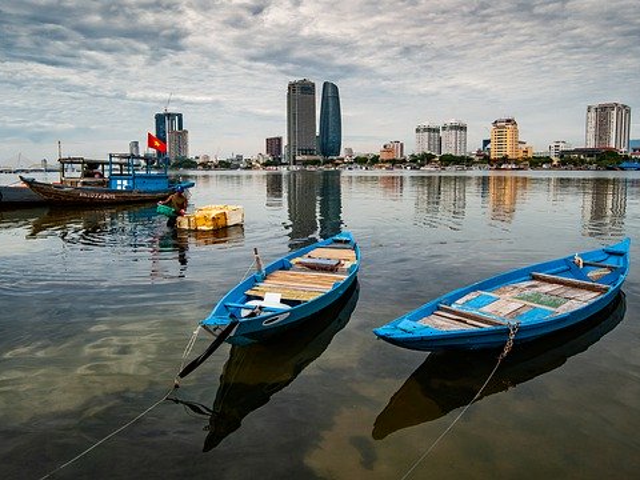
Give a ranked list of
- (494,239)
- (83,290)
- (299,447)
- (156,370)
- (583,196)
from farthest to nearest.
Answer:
(583,196) → (494,239) → (83,290) → (156,370) → (299,447)

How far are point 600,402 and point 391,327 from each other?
4.34 m

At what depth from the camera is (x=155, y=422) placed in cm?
851

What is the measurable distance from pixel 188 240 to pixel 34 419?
18.6 meters

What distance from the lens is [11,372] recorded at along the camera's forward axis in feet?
32.8

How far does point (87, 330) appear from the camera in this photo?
40.9 feet

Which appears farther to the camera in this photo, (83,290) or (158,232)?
(158,232)

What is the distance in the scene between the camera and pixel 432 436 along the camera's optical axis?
855cm

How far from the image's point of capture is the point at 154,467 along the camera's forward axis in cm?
736

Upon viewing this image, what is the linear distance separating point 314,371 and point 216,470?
381 cm

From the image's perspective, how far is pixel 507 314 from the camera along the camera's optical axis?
1214 centimetres

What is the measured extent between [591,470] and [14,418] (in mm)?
9938

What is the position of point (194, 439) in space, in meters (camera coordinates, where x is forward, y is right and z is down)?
(8.11, -2.20, 3.48)

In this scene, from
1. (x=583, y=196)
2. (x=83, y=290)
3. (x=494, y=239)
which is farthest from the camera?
(x=583, y=196)

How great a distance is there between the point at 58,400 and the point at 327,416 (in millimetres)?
5289

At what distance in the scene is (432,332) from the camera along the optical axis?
9932mm

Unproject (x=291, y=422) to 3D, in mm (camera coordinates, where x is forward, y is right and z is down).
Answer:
(8725, -540, 3372)

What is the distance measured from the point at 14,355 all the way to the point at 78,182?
144ft

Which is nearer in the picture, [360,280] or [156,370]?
[156,370]

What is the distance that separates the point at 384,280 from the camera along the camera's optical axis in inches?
733

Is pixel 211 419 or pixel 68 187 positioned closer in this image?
pixel 211 419

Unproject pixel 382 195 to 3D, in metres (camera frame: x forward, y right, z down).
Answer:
(65.30, 8.38, -6.10)

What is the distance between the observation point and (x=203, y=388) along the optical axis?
9.79 meters
